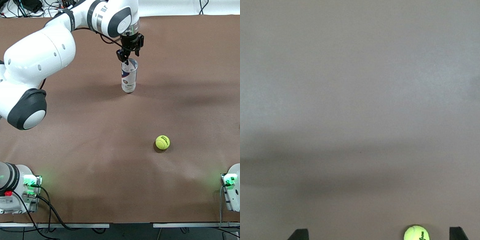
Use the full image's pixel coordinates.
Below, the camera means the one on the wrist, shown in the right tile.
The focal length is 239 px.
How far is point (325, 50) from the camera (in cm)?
61.0
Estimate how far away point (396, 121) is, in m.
0.627
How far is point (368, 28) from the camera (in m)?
0.594
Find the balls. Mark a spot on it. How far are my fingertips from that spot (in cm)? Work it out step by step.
Where the fingertips would meet: at (379, 231), depth ≈ 16.4 cm
Balls: at (416, 238), depth ≈ 61.7 cm
Forward = object depth - fingertip depth = 61.7 - 16.4 = 45.3 cm
Right of the fingertips ≈ 6.6 cm
Down from the fingertips ≈ 18.6 cm
Straight-line distance = √(forward² + right² + down²) = √(45.3² + 6.6² + 18.6²) = 49.4 cm
